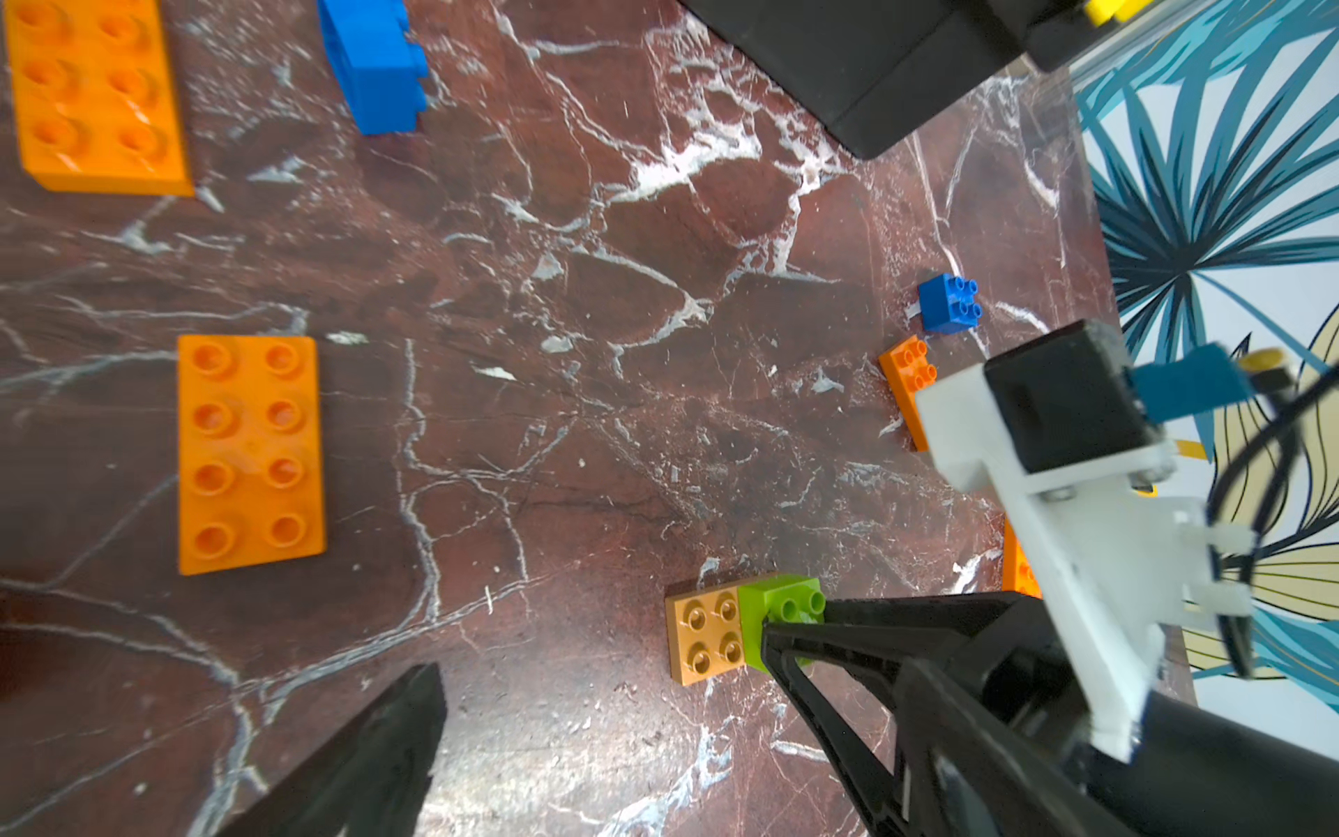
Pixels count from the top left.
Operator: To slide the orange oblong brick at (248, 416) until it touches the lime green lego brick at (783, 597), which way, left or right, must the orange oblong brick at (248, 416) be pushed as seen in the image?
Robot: Right.
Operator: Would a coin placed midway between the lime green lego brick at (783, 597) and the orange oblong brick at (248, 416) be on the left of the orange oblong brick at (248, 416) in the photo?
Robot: No.
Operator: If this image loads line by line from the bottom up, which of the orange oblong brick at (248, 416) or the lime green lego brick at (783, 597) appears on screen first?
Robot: The lime green lego brick.
